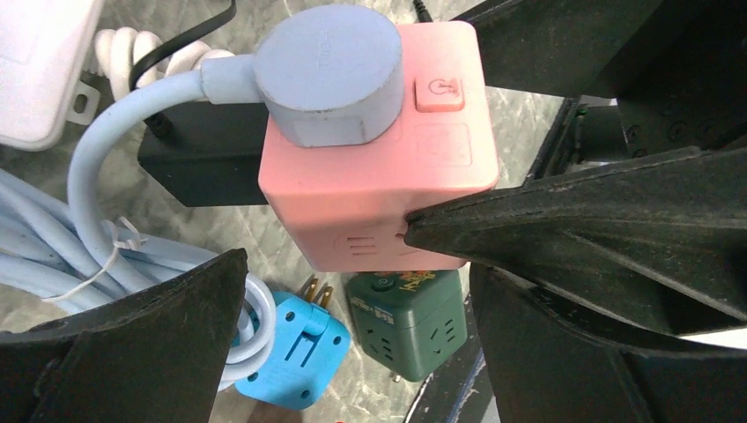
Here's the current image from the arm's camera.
1. A helper must lay a rope straight from the camera to one object. Which requires the longest rope, the blue plug or the pink cube socket?
The blue plug
2. To tap the blue plug on the edge farthest from the gripper, which edge should the gripper aim for, right or left as seen by the camera?
Left
3. With y measured upward from the image's bottom edge, which of the pink cube socket or the blue plug comes first when sorting by y descending?
The pink cube socket
4. Rotating the picture 90 degrees counterclockwise, which would sit farther left, the blue plug or the pink cube socket?
The pink cube socket
